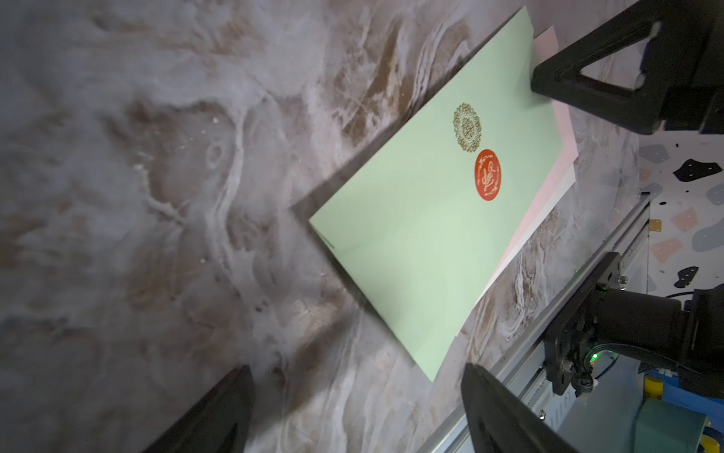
Prompt: In normalised coordinates running from -1 at the left edge to +1 at the right edge, is the orange seal's horizontal coordinate negative or positive?
Response: positive

Prompt: To move the orange seal off the picture by the shortest route, should it be slid right or left?
Response: right

